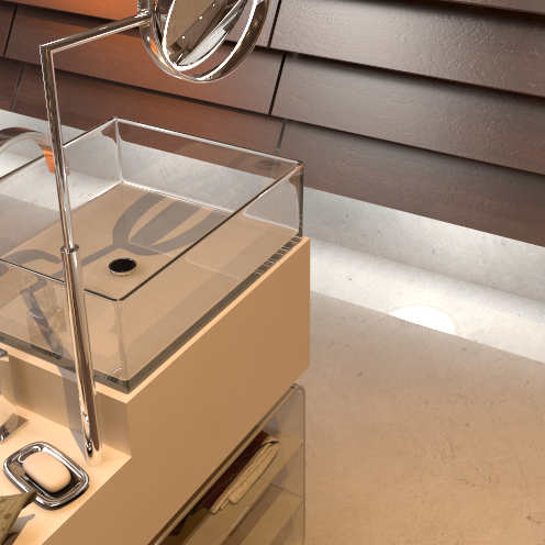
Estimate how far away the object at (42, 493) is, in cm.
109.4
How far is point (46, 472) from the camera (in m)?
1.084
